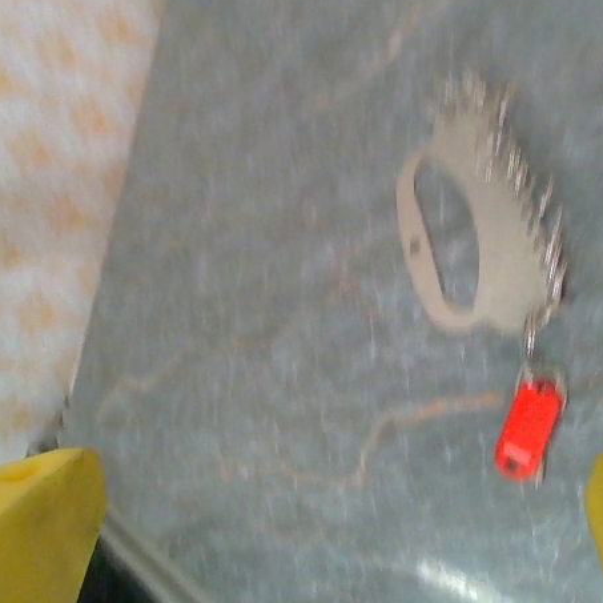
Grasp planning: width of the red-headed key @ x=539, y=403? 2.1cm.
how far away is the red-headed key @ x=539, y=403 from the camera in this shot 24.3cm.
